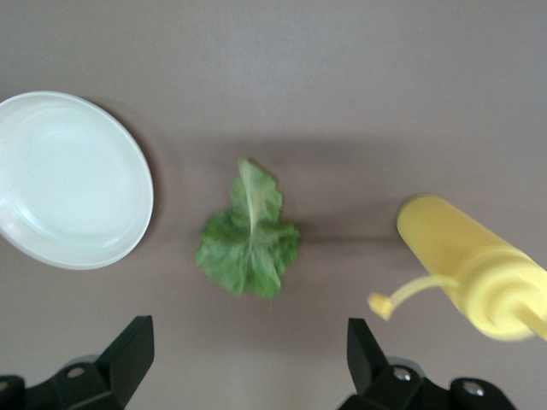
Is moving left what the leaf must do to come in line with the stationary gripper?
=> No.
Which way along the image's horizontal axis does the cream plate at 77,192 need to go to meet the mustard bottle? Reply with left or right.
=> right
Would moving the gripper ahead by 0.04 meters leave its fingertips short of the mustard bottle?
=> Yes.
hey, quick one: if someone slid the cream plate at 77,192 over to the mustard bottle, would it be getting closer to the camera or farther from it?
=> closer
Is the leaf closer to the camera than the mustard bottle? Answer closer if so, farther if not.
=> farther
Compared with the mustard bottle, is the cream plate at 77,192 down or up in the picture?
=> up
